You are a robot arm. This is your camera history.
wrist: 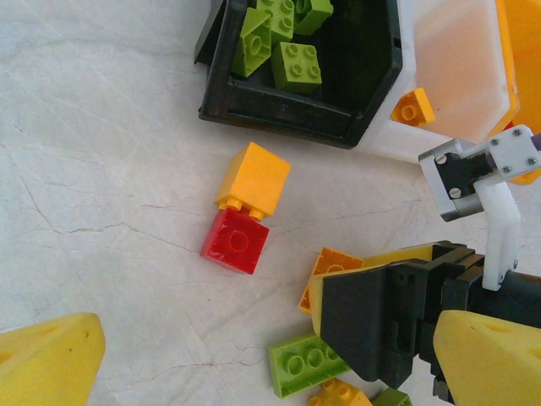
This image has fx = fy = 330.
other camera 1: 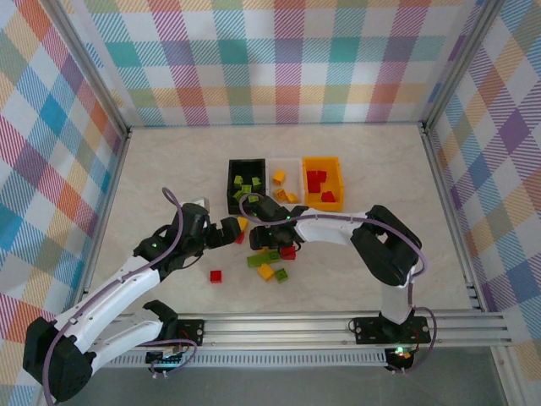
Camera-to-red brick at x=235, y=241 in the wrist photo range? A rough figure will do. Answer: 21 centimeters
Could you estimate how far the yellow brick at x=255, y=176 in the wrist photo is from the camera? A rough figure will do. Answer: 21 centimeters
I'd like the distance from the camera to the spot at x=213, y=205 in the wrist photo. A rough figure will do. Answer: 23 centimeters
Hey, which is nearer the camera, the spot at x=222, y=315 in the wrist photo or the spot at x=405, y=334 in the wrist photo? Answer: the spot at x=405, y=334 in the wrist photo
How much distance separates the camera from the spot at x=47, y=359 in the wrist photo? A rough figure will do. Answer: 7 centimeters
